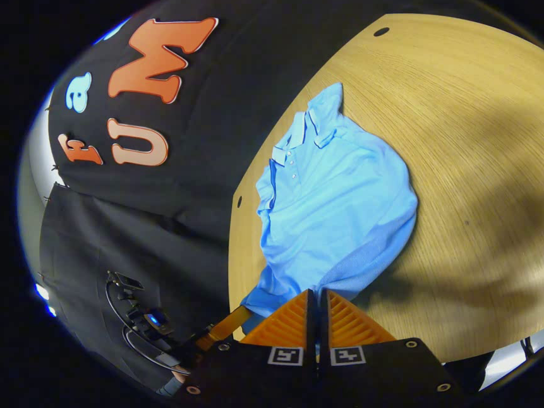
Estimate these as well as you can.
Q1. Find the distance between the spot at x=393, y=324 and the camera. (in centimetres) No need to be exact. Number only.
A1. 13

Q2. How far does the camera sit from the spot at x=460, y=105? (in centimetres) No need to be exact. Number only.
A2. 11

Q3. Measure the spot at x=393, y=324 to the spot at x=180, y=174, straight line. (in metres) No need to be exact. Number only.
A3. 0.91

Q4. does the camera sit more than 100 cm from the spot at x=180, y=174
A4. no

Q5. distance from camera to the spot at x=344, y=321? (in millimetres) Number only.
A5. 90

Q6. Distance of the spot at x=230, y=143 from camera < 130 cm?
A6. yes

